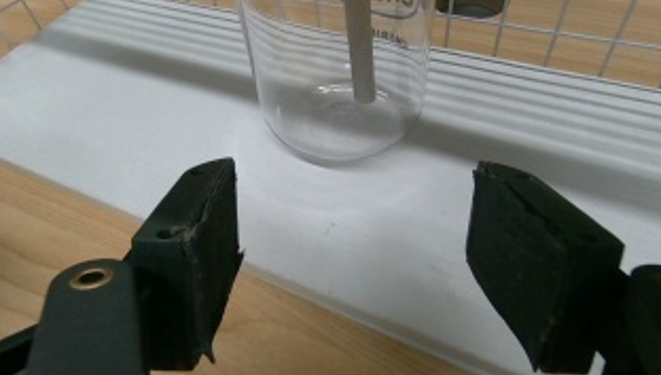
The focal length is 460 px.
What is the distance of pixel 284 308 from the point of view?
177mm

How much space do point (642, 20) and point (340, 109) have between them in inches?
8.70

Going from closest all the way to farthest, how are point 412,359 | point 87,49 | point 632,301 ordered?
point 632,301 → point 412,359 → point 87,49

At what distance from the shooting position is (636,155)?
7.41 inches

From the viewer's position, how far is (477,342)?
0.147m

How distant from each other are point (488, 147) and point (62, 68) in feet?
0.800

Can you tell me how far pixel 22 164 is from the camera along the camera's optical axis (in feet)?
0.714

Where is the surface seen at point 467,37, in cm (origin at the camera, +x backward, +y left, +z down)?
(-27.5, -8.2, -9.0)

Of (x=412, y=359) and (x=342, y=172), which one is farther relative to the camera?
(x=342, y=172)

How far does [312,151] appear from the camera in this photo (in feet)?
0.619

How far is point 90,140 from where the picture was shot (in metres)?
0.225

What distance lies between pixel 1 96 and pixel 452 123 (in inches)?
9.83

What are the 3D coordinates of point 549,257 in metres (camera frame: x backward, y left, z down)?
(-0.078, -0.036, 0.012)

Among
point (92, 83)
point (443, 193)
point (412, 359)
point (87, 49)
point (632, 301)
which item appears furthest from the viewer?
point (87, 49)

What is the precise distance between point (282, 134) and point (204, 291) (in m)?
0.119

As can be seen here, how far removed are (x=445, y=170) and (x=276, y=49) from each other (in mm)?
86

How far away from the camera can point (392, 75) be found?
16.1 centimetres

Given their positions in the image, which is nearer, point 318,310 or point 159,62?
point 318,310

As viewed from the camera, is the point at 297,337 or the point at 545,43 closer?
the point at 297,337

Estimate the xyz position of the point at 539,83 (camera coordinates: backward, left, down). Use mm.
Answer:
(-220, -99, -49)

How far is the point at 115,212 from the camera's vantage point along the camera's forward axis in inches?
7.91

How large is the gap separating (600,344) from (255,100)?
0.188m

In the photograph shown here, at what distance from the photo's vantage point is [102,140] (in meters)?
0.224
